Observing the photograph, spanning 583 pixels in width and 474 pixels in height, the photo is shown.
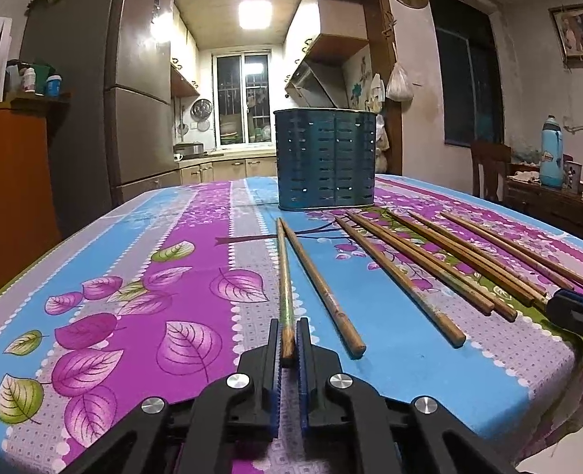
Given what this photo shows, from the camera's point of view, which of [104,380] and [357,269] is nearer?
[104,380]

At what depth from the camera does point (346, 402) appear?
6.6cm

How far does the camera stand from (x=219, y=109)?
3393 mm

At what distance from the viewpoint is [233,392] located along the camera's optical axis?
6.7 centimetres

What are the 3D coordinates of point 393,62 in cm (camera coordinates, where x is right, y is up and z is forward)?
(63.0, 108.7, 139.3)

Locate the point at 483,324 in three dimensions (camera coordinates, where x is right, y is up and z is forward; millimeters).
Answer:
(111, -48, 127)

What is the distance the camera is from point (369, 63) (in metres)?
1.721

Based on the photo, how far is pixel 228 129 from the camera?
3504 millimetres

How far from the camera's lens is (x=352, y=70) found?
6.713ft

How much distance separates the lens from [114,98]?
70.1cm

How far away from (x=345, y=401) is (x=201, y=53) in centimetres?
405.5

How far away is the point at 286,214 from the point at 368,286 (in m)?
0.208

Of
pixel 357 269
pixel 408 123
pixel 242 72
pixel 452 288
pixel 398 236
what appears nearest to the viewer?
pixel 452 288

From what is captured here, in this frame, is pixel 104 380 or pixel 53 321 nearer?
pixel 104 380

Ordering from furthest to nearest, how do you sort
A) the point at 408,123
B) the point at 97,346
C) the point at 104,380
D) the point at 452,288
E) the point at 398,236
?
the point at 408,123 → the point at 398,236 → the point at 452,288 → the point at 97,346 → the point at 104,380

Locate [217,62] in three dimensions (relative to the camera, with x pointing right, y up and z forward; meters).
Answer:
(-0.985, 2.393, 3.161)

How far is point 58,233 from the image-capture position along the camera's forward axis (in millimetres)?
715

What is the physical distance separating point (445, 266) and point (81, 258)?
0.353m

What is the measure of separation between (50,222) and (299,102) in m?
3.241

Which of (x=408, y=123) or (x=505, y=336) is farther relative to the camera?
(x=408, y=123)

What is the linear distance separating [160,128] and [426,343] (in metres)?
1.301

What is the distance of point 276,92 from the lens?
341.4 cm

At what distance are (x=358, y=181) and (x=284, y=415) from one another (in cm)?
34.4
